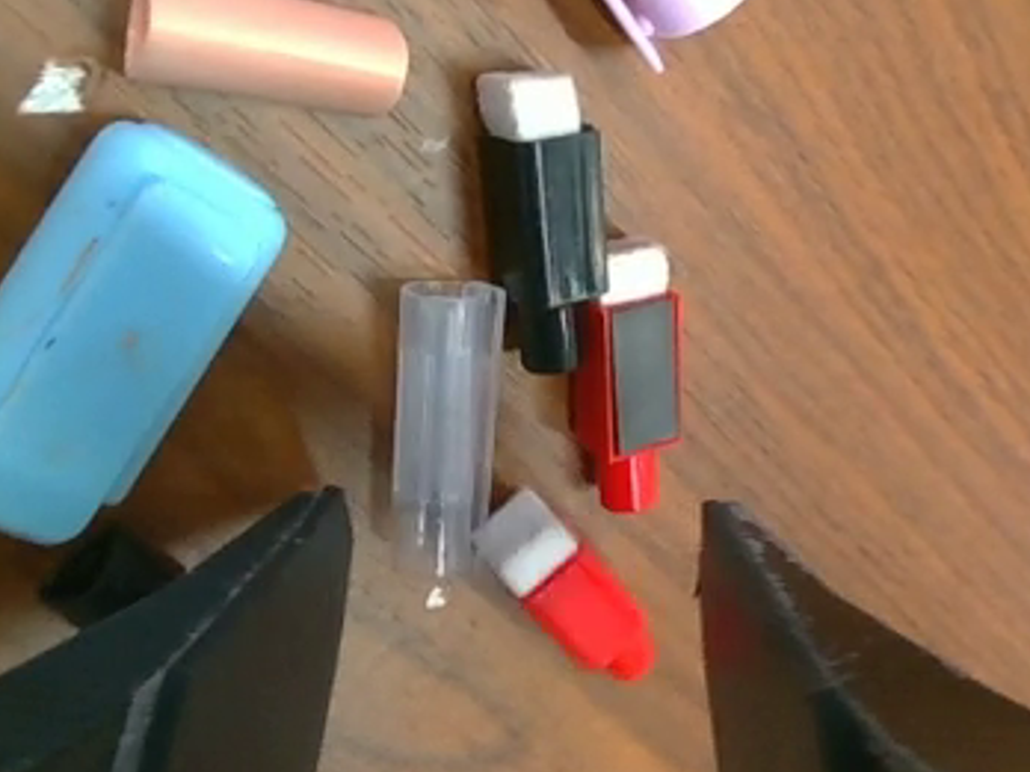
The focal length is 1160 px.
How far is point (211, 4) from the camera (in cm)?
12.6
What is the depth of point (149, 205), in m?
0.121
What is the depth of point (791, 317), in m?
0.191
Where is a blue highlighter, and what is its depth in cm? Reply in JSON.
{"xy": [63, 391], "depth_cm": 12.1}
